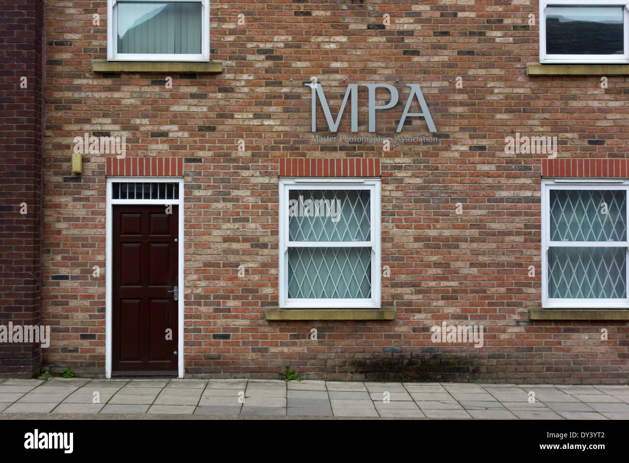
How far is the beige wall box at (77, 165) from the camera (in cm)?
788.3
